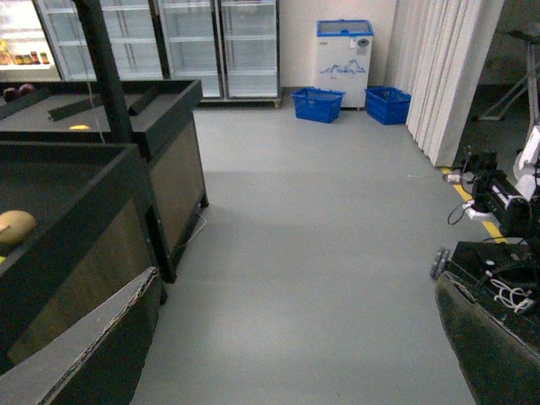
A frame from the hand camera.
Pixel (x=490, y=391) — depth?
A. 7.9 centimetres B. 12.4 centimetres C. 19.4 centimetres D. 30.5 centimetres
A.
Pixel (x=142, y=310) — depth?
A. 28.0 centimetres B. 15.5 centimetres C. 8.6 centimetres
C.
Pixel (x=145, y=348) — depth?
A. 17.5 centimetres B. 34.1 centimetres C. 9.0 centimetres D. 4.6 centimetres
C.
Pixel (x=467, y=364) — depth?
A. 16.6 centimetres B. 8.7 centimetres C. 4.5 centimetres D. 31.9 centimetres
B.
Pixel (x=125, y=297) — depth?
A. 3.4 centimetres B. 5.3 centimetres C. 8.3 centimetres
C.
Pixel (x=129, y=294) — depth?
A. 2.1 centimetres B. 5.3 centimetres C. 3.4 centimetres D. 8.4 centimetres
D.
